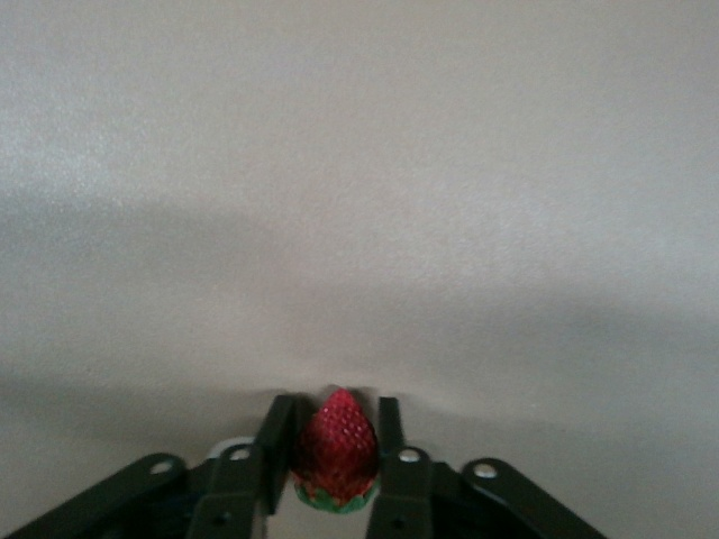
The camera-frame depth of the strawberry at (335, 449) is 13.9cm.
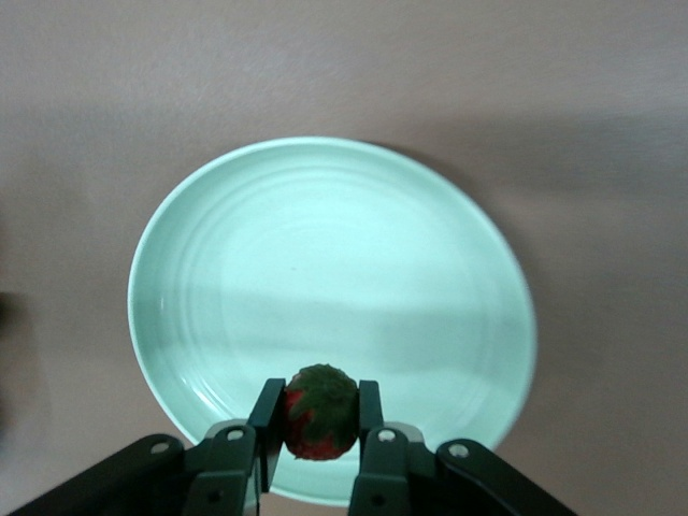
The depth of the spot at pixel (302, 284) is 21.6cm.
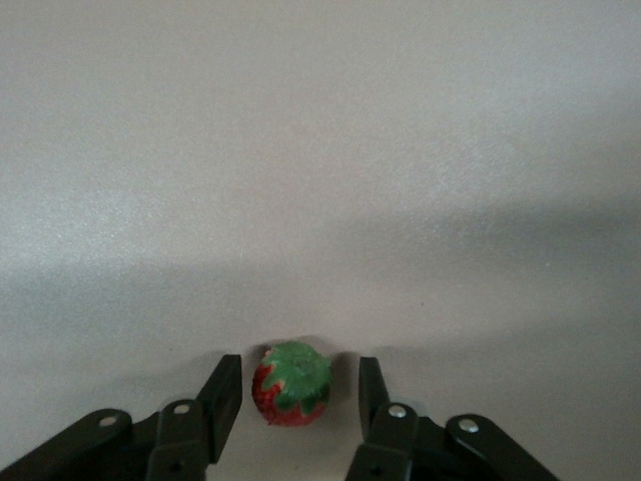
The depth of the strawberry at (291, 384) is 13.7cm.
